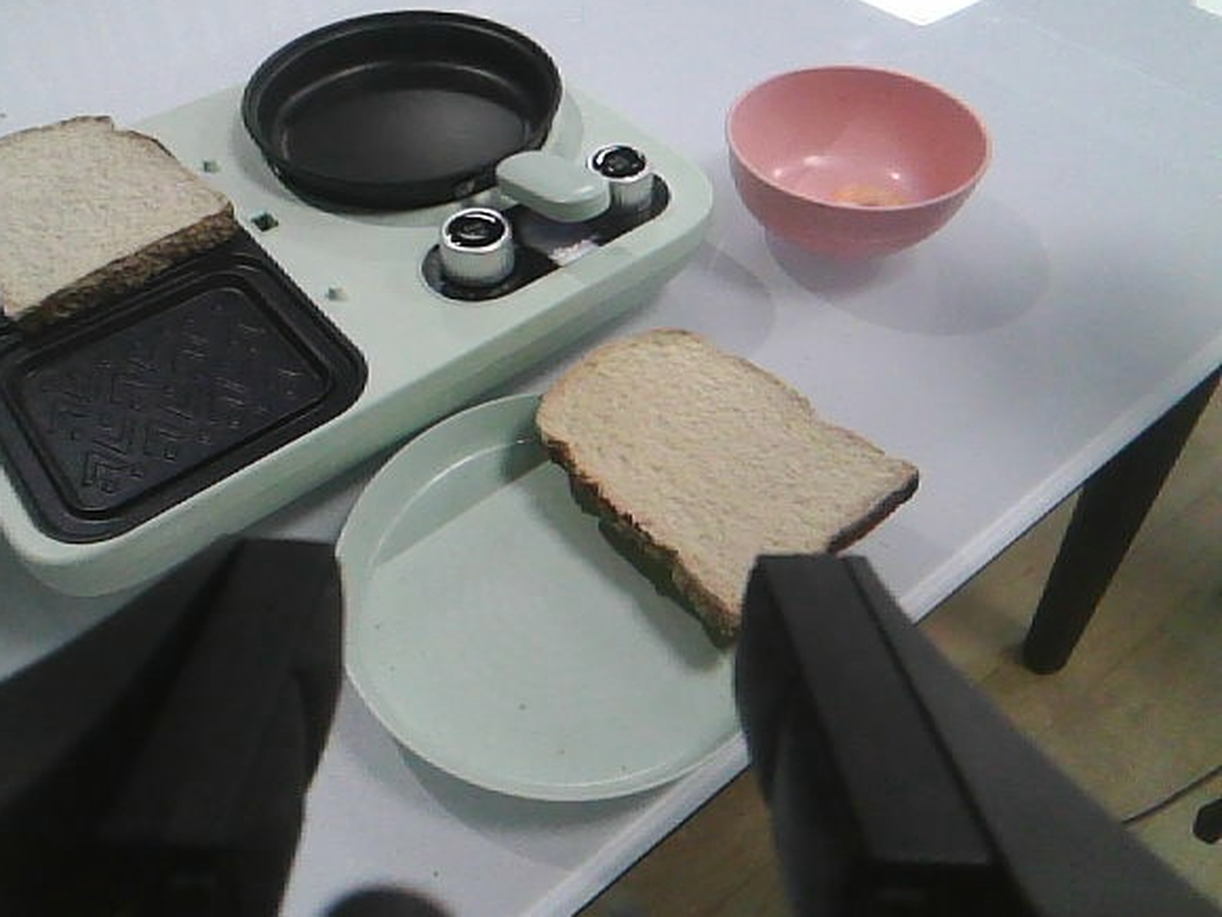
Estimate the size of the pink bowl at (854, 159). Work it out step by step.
Physical span ≈ 12.8 cm
Edges: (732, 162), (987, 162)
Apparent span = 987 − 732 = 255 px
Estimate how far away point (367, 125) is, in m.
0.563
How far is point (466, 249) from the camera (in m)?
0.451
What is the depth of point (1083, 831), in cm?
7.2
